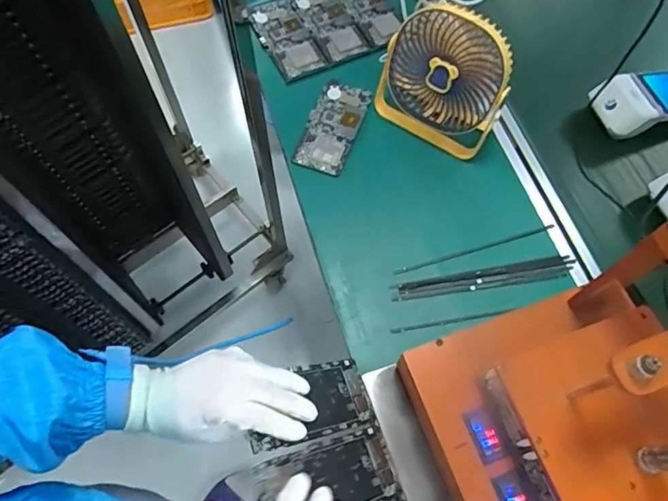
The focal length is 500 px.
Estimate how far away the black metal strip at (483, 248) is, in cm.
64.1
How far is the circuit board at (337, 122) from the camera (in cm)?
71.7
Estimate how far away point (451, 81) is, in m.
0.618
